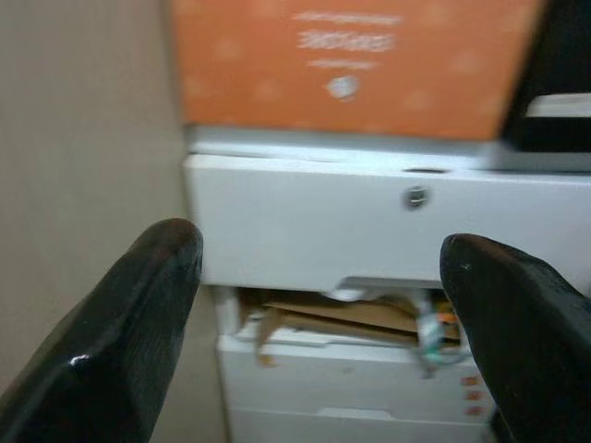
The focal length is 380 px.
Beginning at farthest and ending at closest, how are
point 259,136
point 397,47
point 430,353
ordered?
point 430,353, point 259,136, point 397,47

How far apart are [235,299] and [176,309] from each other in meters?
0.41

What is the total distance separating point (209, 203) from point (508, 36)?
0.27 metres

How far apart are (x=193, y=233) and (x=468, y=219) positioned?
1.013ft

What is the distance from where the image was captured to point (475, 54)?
0.910ft

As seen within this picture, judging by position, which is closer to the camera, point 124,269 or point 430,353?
point 124,269

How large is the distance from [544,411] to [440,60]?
276 mm

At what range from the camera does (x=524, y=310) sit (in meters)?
0.07

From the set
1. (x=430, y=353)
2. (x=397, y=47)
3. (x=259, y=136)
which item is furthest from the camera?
(x=430, y=353)

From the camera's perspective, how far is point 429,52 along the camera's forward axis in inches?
10.98

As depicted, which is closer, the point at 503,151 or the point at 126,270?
the point at 126,270

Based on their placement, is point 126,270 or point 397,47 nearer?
point 126,270

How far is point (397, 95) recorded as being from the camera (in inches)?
11.74

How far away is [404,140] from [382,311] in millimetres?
233

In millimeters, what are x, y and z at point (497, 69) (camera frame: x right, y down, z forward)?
(151, -115, 282)

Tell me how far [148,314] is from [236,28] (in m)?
0.27

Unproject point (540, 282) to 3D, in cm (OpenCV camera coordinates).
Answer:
(4.4, 1.1, 6.8)

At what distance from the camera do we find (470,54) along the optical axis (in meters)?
0.28

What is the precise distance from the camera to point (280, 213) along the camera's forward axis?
353 millimetres

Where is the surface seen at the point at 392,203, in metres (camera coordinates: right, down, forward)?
(0.086, -0.017, 0.339)

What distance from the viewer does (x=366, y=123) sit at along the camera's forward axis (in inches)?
12.30

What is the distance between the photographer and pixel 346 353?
50.7cm

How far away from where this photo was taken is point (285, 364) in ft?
1.70
